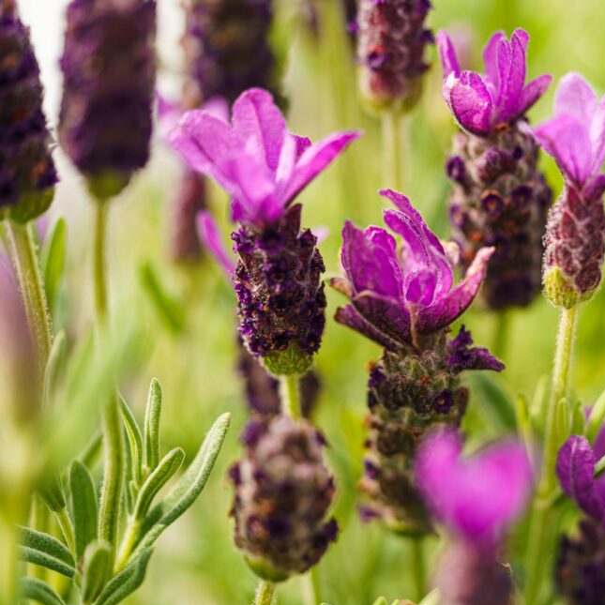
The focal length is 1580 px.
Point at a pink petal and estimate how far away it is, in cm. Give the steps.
Pixel: (261, 125)
Edge pixels: (248, 89), (275, 170)
Apparent span = √((275 - 248)² + (170 - 89)²) = 85 px
Real span ≈ 1.1 cm
Depth = focal length · real span / apparent span = 1580 · 1.1 / 85 = 20.4 cm
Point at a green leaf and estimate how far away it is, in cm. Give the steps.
Pixel: (187, 484)
Edge pixels: (143, 547), (230, 415)
Apparent span = √((230 - 143)² + (547 - 415)²) = 158 px
Real span ≈ 2.1 cm
Depth = focal length · real span / apparent span = 1580 · 2.1 / 158 = 21.0 cm
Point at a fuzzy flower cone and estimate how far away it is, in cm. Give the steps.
Pixel: (409, 352)
Edge pixels: (403, 196), (406, 533)
Apparent span = √((406 - 403)² + (533 - 196)²) = 337 px
Real span ≈ 4.5 cm
Depth = focal length · real span / apparent span = 1580 · 4.5 / 337 = 21.1 cm
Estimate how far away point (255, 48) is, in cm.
28.2
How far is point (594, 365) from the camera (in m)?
0.310
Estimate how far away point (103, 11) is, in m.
0.207
